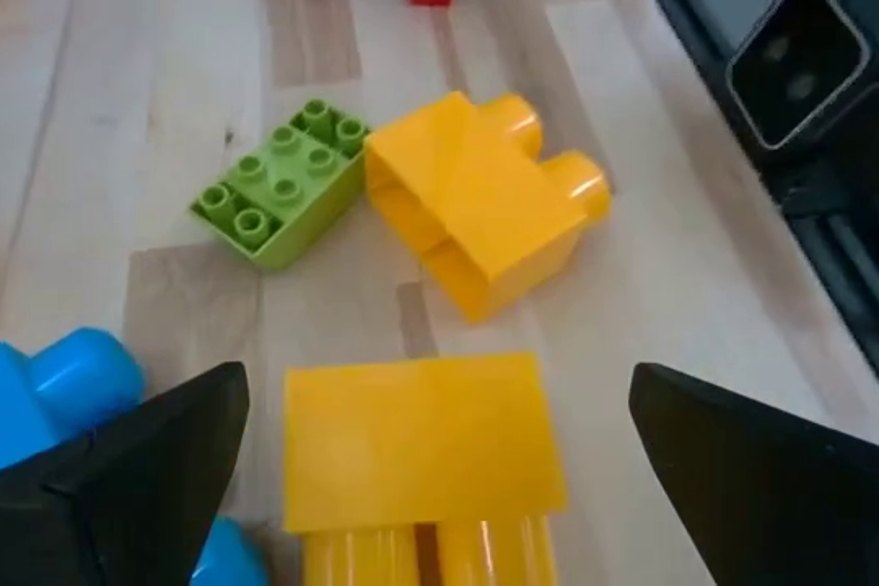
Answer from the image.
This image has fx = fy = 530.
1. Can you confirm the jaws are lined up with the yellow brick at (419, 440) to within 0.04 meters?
Yep.
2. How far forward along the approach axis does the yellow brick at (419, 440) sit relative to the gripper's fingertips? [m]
0.010
